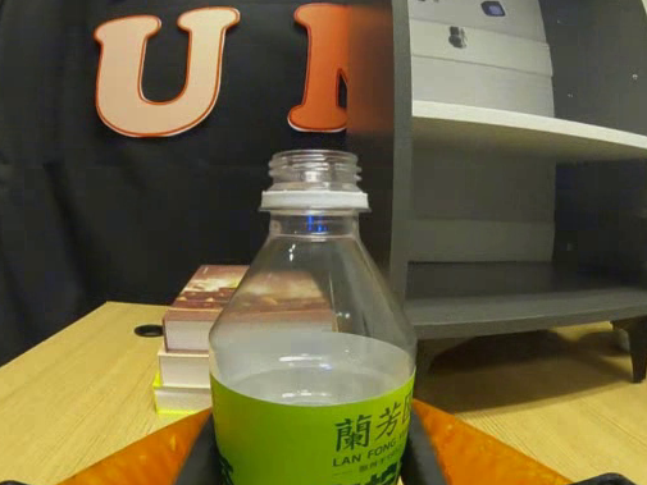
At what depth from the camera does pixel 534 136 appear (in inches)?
14.27

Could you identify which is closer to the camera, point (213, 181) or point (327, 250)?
point (327, 250)

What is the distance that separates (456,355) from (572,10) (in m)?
0.67

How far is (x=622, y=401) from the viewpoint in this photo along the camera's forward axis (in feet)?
1.22

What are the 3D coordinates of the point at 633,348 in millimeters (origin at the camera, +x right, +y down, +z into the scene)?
(392, 159, 392)

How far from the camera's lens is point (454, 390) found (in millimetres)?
459

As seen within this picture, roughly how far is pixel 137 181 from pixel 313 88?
0.40m

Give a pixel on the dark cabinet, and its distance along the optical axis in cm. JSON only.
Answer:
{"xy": [516, 131], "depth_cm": 34.3}

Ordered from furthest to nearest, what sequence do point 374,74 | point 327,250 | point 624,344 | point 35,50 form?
point 35,50 → point 624,344 → point 374,74 → point 327,250

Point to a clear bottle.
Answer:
(311, 451)

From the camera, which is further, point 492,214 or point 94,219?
point 94,219

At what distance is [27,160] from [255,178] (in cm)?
51.0

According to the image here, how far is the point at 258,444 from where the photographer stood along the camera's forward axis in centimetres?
9.8

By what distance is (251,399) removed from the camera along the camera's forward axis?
0.323 feet

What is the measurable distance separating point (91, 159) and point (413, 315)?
713mm

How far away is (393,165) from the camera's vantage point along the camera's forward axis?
323 millimetres

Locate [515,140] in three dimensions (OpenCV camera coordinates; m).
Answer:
(0.212, -0.124, 0.400)

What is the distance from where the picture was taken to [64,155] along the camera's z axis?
0.72m

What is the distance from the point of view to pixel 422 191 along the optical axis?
601 mm
